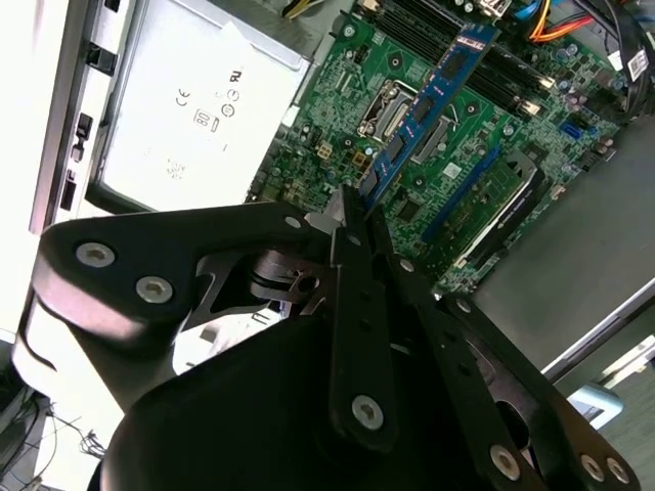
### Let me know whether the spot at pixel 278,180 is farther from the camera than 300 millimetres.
Yes

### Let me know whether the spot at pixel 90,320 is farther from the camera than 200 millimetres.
No

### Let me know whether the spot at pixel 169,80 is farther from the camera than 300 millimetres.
No

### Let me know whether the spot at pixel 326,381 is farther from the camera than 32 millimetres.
Yes

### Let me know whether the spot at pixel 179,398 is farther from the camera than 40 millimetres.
Yes

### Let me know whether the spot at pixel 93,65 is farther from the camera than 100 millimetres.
Yes

